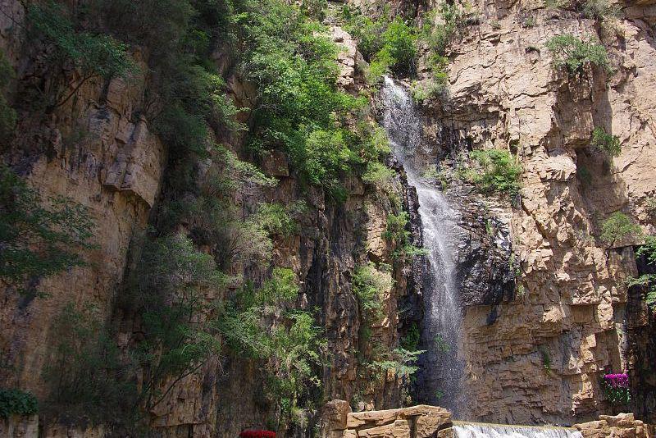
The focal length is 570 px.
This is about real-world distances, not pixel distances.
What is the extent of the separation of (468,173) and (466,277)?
239 inches

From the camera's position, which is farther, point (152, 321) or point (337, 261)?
point (337, 261)

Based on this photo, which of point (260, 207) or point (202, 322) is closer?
point (202, 322)

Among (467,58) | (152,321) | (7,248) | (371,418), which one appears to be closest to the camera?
(7,248)

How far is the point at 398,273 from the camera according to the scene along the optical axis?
2133 cm

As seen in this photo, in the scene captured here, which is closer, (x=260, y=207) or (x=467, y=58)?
(x=260, y=207)

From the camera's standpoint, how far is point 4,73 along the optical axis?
9.24 meters

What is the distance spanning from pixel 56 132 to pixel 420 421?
12008 mm

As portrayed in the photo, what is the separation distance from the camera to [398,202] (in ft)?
73.4

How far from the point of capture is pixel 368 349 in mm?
19422

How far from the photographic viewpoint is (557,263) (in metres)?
24.8

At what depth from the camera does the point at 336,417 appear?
53.8 feet

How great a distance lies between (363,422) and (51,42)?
12442mm

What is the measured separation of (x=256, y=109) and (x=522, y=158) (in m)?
13.9

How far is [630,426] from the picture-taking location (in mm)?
20750

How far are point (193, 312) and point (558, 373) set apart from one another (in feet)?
57.4

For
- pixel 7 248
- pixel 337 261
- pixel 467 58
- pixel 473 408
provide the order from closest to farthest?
pixel 7 248, pixel 337 261, pixel 473 408, pixel 467 58

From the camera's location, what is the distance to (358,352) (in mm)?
19000

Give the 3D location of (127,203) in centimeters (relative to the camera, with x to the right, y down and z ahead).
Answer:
(-438, -33, 1245)

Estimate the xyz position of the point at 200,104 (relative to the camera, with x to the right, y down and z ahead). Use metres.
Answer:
(-3.56, -3.20, 15.93)

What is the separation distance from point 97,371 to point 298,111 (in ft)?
40.2

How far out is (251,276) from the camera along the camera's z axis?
1581 centimetres

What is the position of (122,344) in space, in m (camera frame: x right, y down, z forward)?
(-4.15, 2.52, 11.52)
